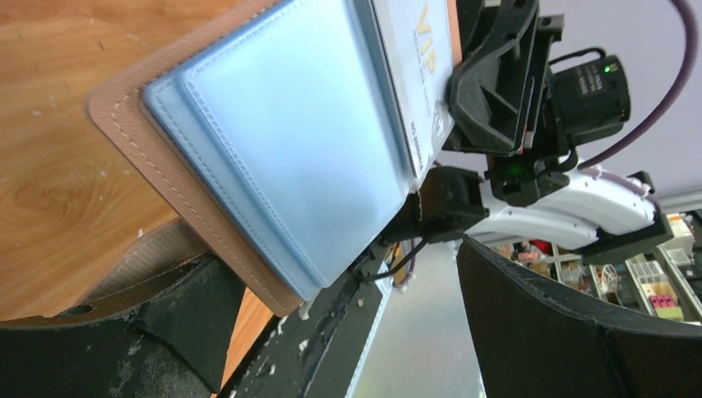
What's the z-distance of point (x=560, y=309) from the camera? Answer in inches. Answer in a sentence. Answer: Point (x=560, y=309) is at a depth of 3.1 inches.
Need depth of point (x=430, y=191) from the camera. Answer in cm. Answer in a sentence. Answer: Point (x=430, y=191) lies at roughly 43.6 centimetres from the camera.
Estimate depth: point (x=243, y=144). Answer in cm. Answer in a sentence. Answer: Point (x=243, y=144) appears at a camera distance of 8.8 centimetres.
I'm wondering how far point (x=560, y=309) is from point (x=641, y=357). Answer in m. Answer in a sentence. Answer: In the real scene, point (x=641, y=357) and point (x=560, y=309) are separated by 0.024 metres, point to point.
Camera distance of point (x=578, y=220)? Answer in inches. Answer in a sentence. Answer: The z-distance from the camera to point (x=578, y=220) is 18.4 inches.
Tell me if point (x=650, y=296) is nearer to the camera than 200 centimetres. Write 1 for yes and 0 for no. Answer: 0
